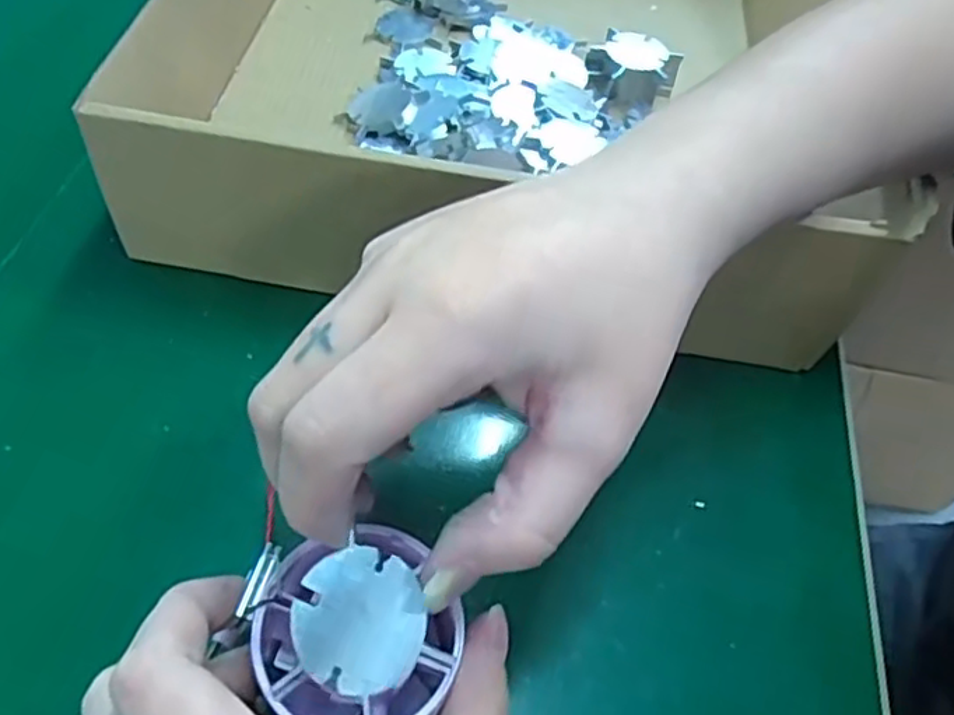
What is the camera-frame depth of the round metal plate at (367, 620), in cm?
19.3
